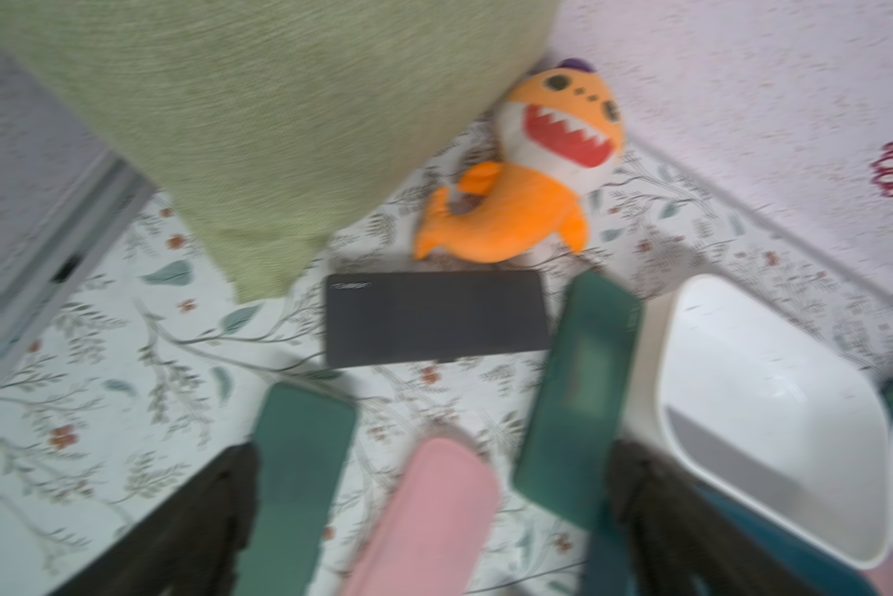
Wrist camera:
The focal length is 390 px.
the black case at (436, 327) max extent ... 18.9 cm
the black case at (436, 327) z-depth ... 31.5 cm
